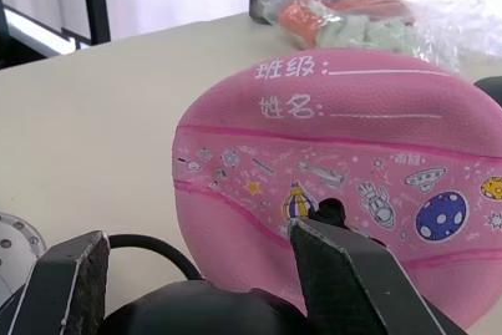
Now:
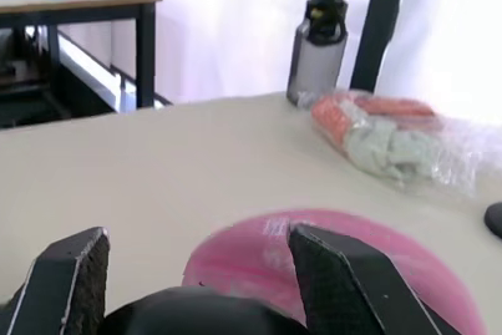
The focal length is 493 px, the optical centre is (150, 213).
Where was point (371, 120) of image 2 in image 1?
[342, 15]
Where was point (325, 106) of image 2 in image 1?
[293, 8]
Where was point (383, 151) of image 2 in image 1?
[359, 42]
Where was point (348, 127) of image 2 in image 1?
[319, 25]
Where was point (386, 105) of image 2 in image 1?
[355, 1]
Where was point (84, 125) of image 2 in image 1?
[40, 66]
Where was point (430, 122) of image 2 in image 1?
[403, 11]
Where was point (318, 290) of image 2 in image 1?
on the gripper
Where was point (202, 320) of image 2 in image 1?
on the gripper
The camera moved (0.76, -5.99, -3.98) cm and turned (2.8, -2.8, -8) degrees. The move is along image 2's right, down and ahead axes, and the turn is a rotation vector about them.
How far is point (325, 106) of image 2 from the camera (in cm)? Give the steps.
In image 1: (293, 8)
Lens distortion: small
Corrected for the turn = (293, 8) rotated by (-2.8, 2.8, 8) degrees = (342, 56)
Shift in y = 56 − 106 = -50 px
Pixels from centre = 56 − 213 = -157 px
Depth = (focal length × move down − pixels from centre × move ahead) / shift = (493 × (-5.99) − (-157) × (-3.98)) / (-50) = (-2953.07 − 624.86) / (-50) = -3577.93 / (-50) = 71.6 cm
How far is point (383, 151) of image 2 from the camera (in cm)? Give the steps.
In image 1: (359, 42)
Lens distortion: small
Corrected for the turn = (359, 42) rotated by (-2.8, 2.8, 8) degrees = (405, 97)
Shift in y = 97 − 151 = -54 px
Pixels from centre = 97 − 213 = -116 px
Depth = (focal length × move down − pixels from centre × move ahead) / shift = (493 × (-5.99) − (-116) × (-3.98)) / (-54) = (-2953.07 − 461.68) / (-54) = -3414.75 / (-54) = 63.2 cm
